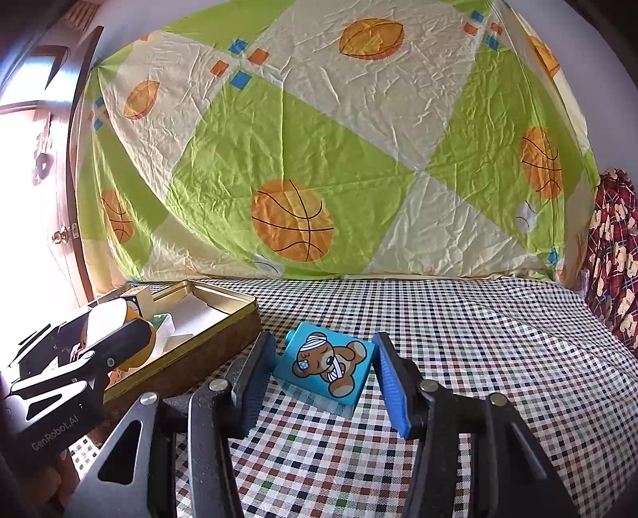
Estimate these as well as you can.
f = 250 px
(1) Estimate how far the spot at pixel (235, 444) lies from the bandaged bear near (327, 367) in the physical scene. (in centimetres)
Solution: approximately 13.7 centimetres
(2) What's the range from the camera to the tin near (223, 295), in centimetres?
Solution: approximately 35.8 centimetres
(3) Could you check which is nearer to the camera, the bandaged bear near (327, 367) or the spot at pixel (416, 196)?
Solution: the bandaged bear near (327, 367)
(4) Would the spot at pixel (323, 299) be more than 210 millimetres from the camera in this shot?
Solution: yep
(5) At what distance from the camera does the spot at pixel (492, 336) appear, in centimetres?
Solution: approximately 26.1 centimetres
